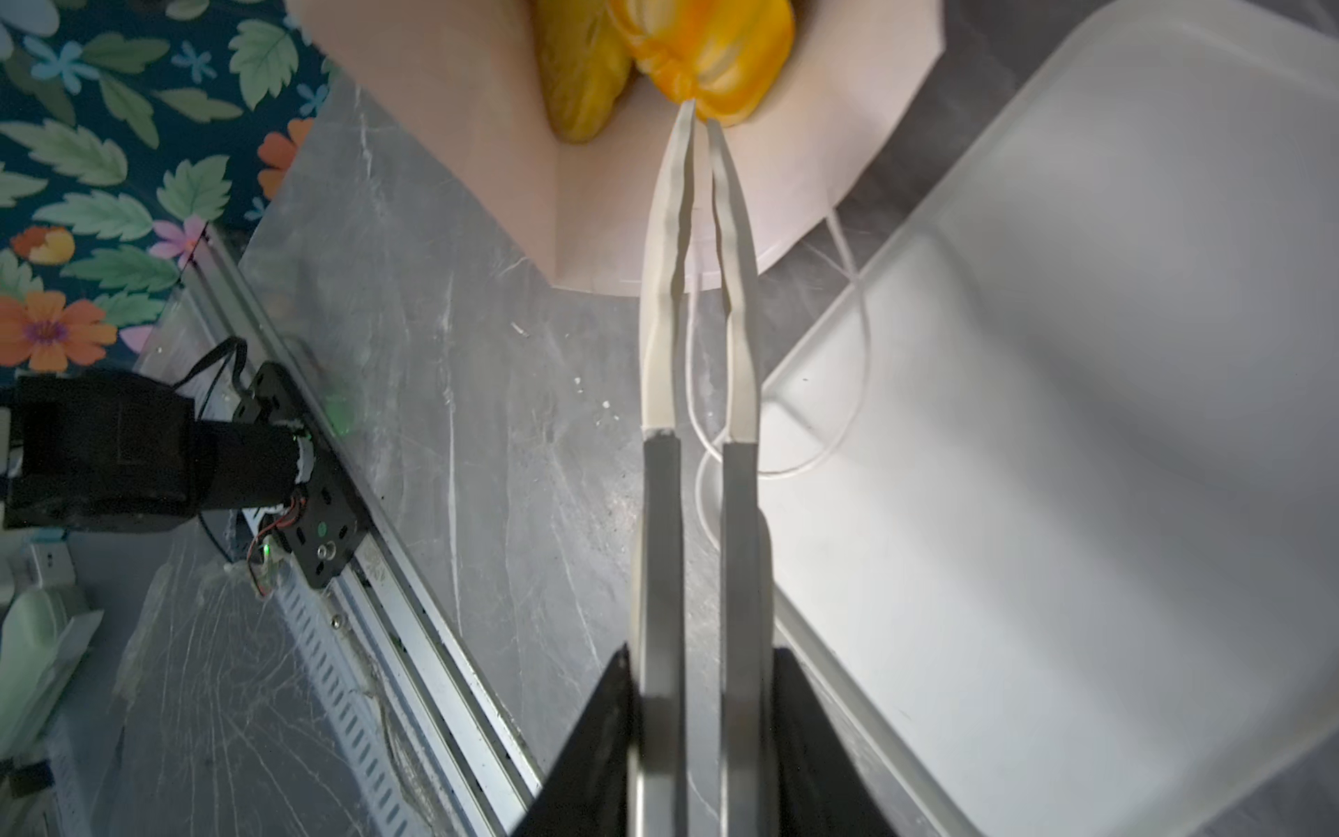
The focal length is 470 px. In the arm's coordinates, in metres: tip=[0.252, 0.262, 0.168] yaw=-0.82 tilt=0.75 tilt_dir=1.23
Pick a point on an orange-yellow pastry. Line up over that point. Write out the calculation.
Orange-yellow pastry: at (717, 51)
Where the gripper would land: (695, 672)
Offset right in the picture ~ -0.021 m, ignoring height (the point only appears right of the landing spot because of the viewpoint)
Offset up in the picture ~ 0.215 m
Picture right, in the arm's axes = (cos(yaw), sin(yaw)) = (cos(-0.82), sin(-0.82)) = (0.682, -0.731)
Picture up, in the arm's axes = (-sin(yaw), cos(yaw)) = (0.731, 0.682)
Move = offset right * picture right + offset up * picture up = -0.021 * (0.682, -0.731) + 0.215 * (0.731, 0.682) = (0.143, 0.162) m
Target = tip + move = (0.252, 0.262) + (0.143, 0.162) = (0.395, 0.424) m
Length of the move = sqrt(0.143**2 + 0.162**2) = 0.216 m
Lined up before the move (within 0.02 m)? 0.216 >= 0.02, so no
